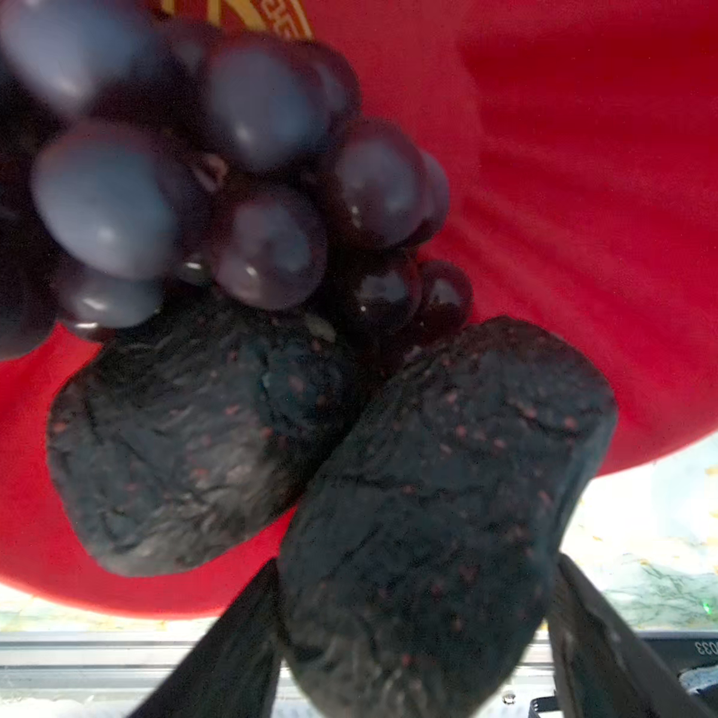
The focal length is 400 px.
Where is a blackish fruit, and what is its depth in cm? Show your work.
Position in the image: (198, 422)
Opposite edges: (110, 341), (282, 513)
Size in pixels = √((282 − 110)² + (513 − 341)²) = 243 px
Physical size ≈ 4.5 cm
Distance from the camera = focal length × physical size / size in pixels = 400 × 4.5 / 243 = 7.4 cm
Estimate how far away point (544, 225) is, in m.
0.098
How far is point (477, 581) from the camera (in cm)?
6.4
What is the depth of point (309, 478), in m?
0.081
